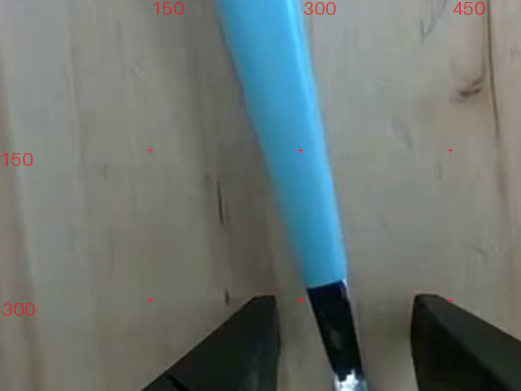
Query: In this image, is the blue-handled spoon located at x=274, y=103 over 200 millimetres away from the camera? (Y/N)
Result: N
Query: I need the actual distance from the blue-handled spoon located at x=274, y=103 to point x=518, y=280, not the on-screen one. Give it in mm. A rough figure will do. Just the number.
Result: 55
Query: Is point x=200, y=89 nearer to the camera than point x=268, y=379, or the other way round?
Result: point x=268, y=379
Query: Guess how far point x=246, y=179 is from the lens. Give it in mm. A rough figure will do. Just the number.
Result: 109
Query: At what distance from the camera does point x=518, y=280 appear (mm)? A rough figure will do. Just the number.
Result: 107
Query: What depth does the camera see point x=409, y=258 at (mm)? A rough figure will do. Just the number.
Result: 108
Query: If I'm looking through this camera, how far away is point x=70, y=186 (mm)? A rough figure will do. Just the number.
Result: 109
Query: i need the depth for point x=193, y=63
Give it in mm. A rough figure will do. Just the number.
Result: 109
